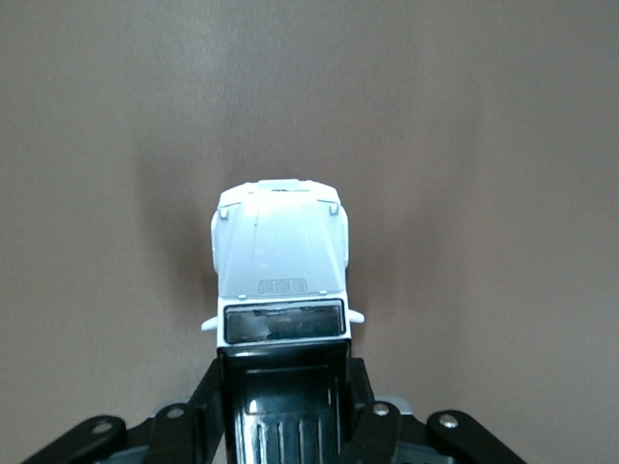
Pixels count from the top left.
> Can the camera see the jeep right now?
Yes.
> Give the depth of point (471, 79) relative to the camera. I need it in inches.
About 6.2 inches.
> Is point (322, 245) more than 10 inches from where the picture was taken?
No.
